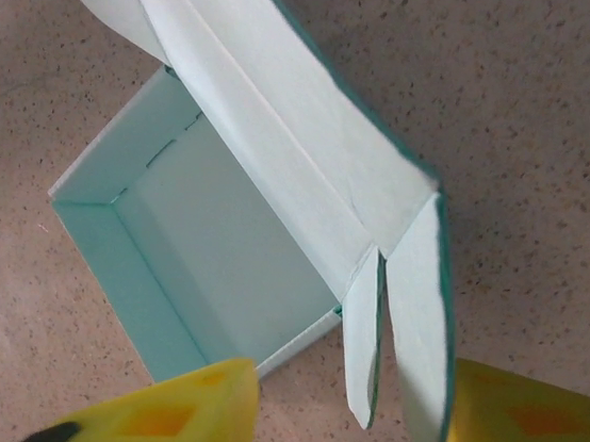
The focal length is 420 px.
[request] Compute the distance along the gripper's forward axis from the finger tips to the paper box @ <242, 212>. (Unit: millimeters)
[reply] 147 mm more.
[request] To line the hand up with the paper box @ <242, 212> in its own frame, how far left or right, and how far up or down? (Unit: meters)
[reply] Move 0.057 m left and 0.028 m down.
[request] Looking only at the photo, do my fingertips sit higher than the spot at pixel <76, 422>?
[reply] Yes.
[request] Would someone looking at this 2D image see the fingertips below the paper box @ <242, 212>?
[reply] Yes.
